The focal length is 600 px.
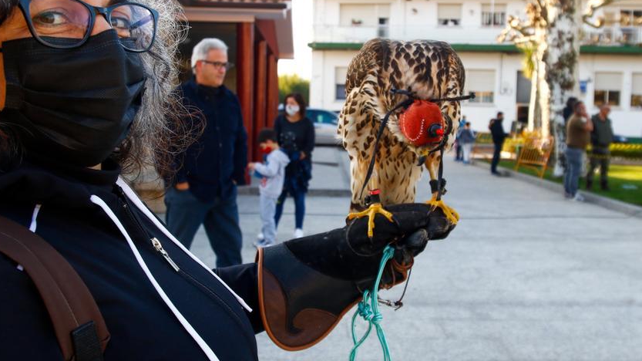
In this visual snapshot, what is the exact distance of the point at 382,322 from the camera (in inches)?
180

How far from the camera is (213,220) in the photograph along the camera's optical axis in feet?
16.1

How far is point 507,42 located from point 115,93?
18.5 metres

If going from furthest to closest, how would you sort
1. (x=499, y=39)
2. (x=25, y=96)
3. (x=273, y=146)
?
(x=499, y=39)
(x=273, y=146)
(x=25, y=96)

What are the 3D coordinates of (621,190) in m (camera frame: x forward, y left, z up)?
(12.75, -6.44, -0.21)

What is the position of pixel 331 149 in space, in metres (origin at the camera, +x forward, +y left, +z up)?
(21.69, -0.36, 1.14)

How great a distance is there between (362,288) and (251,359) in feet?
1.74

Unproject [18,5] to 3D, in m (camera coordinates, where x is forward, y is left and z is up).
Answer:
(1.04, 0.53, 0.30)

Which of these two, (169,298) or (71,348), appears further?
(169,298)

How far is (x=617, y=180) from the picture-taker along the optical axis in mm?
14971

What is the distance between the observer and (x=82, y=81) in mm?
1120

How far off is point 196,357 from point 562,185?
13.2m

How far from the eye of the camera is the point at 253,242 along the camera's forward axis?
7190mm

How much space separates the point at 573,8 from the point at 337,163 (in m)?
7.12

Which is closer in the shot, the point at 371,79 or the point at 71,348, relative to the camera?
the point at 71,348

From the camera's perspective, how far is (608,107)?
39.2 ft

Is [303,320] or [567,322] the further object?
[567,322]

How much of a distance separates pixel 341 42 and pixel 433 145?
24.3 ft

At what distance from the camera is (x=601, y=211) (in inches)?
401

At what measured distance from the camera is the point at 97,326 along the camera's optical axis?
914 mm

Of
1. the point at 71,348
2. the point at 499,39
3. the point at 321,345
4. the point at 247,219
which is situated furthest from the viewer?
the point at 499,39

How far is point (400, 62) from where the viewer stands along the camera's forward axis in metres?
1.76

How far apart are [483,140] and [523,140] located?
3.89 m
